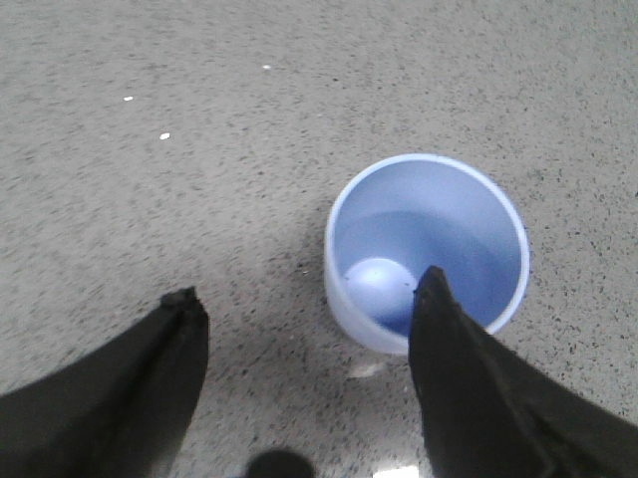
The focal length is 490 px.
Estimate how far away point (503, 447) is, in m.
0.074
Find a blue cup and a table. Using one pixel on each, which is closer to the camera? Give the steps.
Blue cup: at (427, 248), depth ≈ 26.5 cm
Table: at (149, 178), depth ≈ 30.8 cm
Depths: 26.5 < 30.8
Closer to the camera: blue cup
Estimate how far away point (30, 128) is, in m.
0.316
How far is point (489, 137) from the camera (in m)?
0.332
